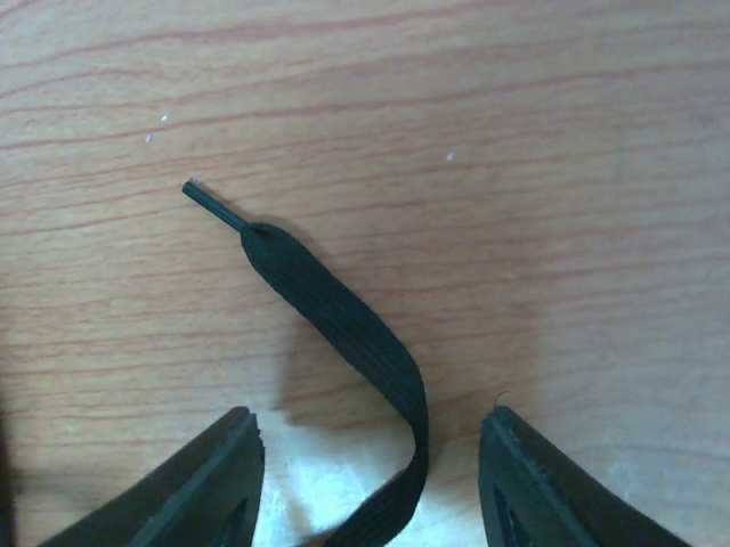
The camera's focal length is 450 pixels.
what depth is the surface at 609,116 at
8.7 centimeters
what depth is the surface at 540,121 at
9.0 centimeters
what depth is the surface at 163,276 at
10.9 centimeters
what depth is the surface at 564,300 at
9.2 centimeters
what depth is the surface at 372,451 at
10.3 centimeters
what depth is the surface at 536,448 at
7.0 centimeters
